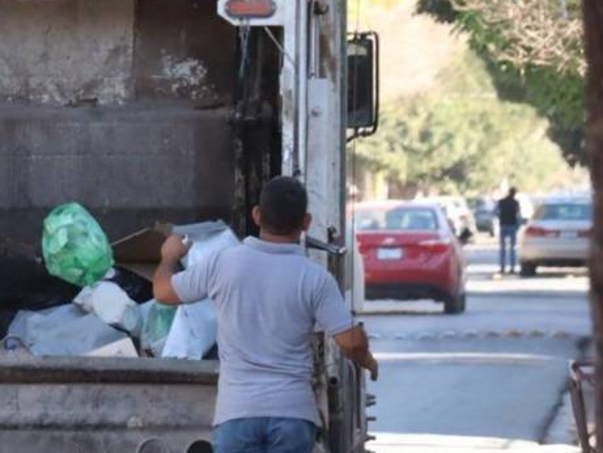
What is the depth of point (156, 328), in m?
15.90
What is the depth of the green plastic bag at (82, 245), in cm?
1625.7
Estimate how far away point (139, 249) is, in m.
16.72
